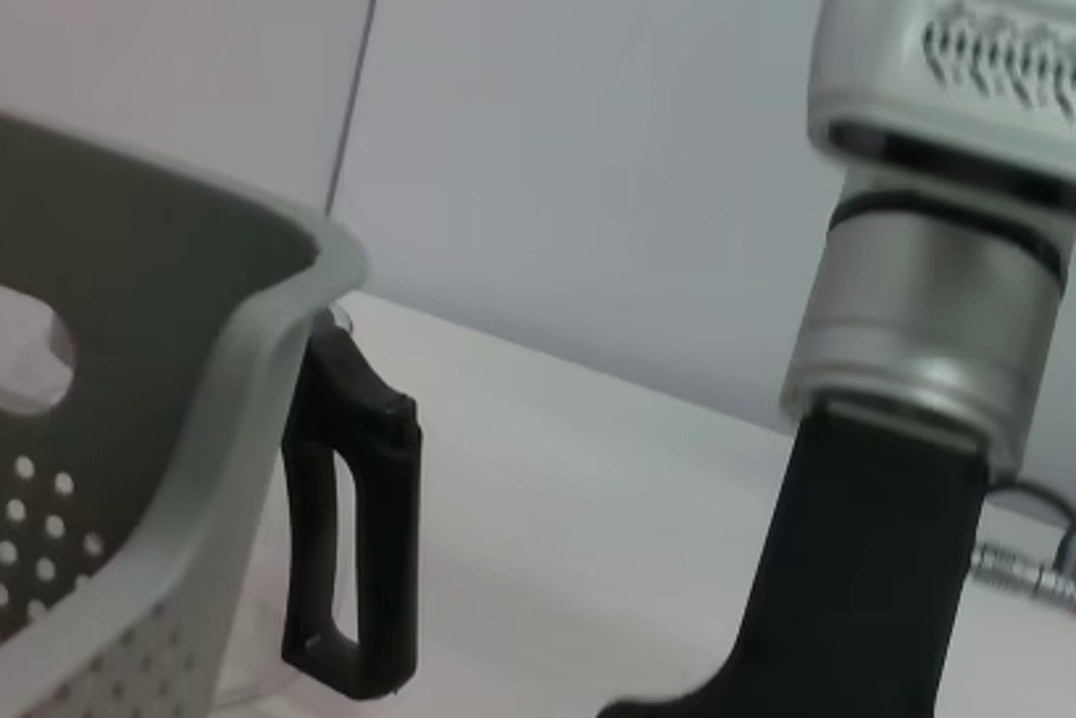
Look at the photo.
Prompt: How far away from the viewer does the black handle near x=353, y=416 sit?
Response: Approx. 0.470 m

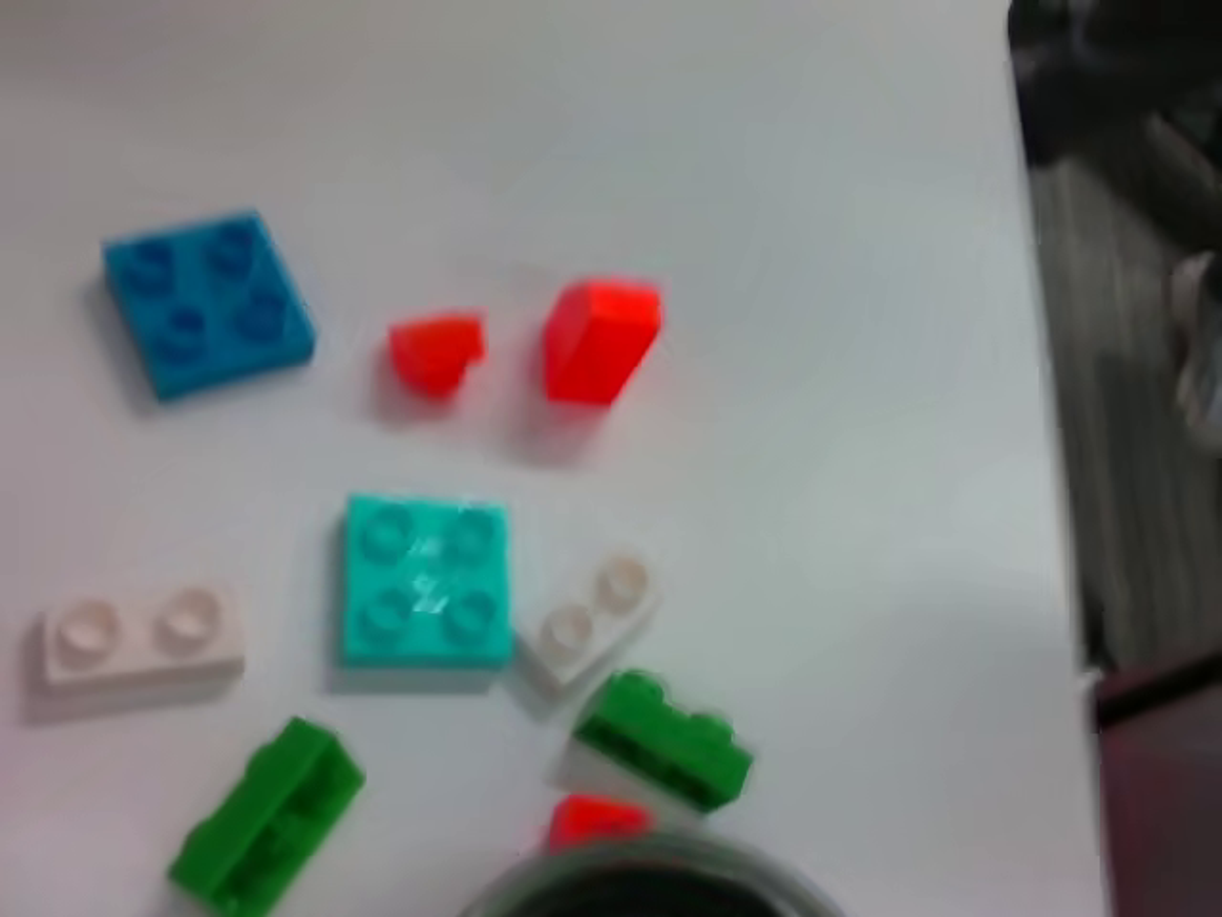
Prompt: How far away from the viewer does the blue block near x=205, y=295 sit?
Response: Approx. 0.229 m

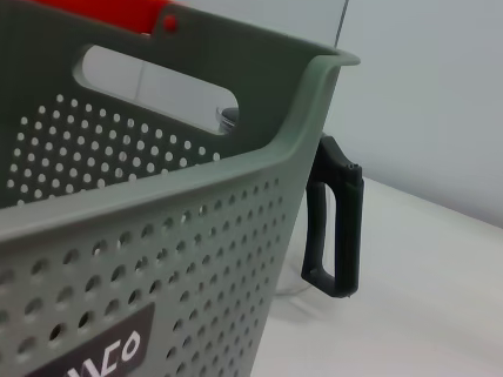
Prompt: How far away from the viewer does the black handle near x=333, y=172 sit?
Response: Approx. 0.489 m

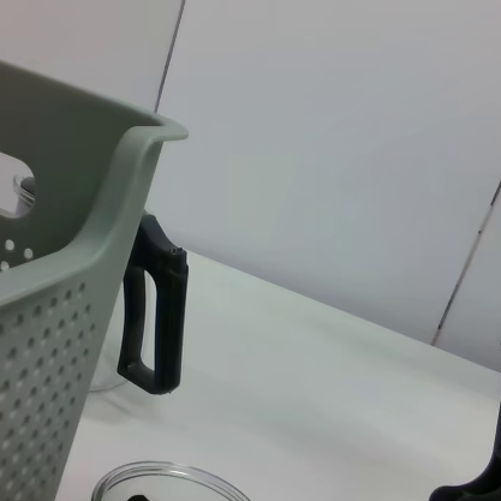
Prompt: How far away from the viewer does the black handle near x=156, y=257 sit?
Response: Approx. 0.435 m

